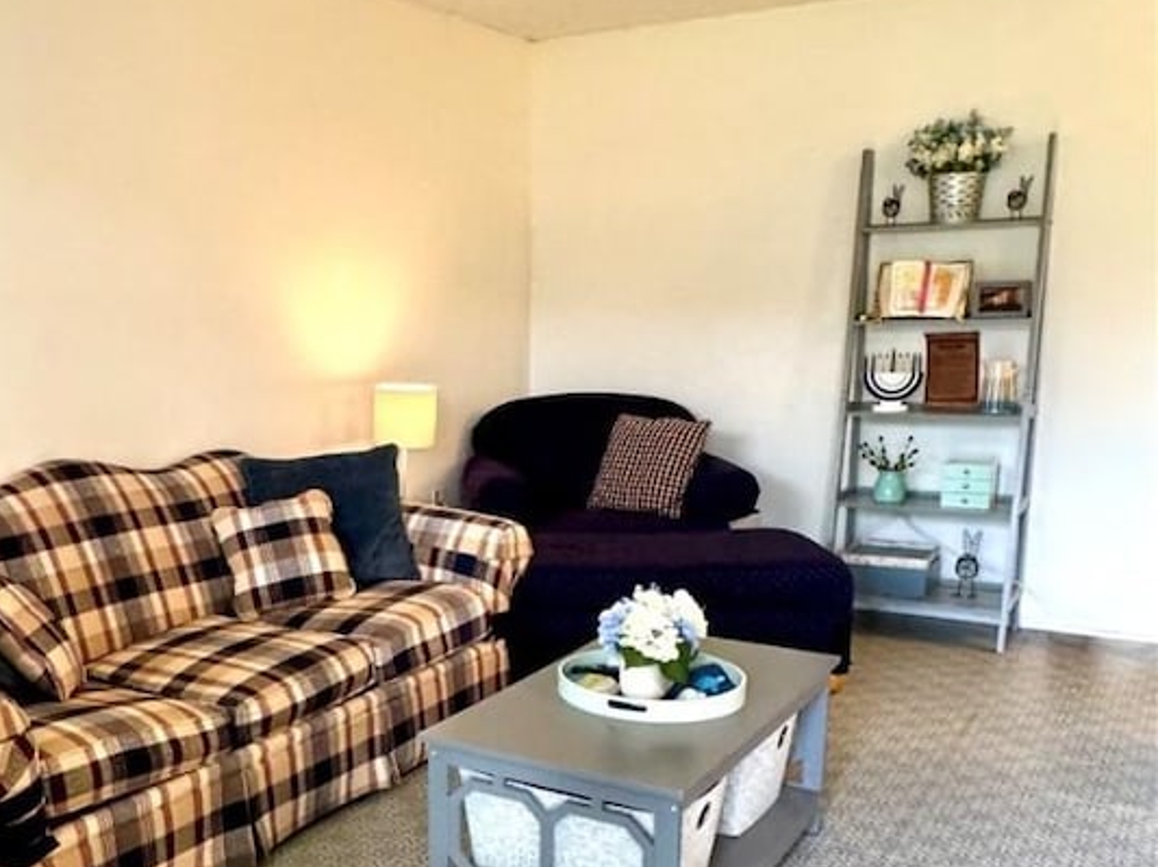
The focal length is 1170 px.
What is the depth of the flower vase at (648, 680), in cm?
252.3
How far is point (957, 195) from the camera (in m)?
4.496
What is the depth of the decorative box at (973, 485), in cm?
447.7
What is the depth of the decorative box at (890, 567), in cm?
450.8
